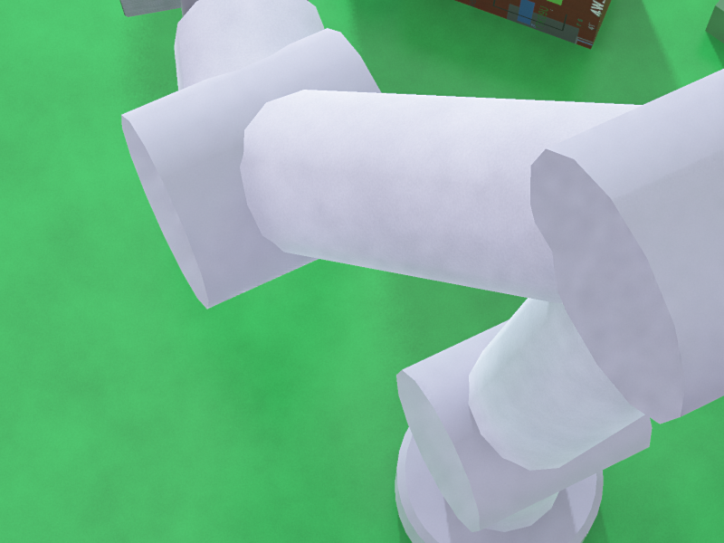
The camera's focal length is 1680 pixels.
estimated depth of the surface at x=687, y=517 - 0.894 meters
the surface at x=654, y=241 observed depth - 0.418 meters
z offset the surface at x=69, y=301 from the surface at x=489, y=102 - 0.399 meters
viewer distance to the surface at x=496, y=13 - 1.010 meters
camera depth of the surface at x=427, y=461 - 0.796 meters
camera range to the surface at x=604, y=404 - 0.581 meters
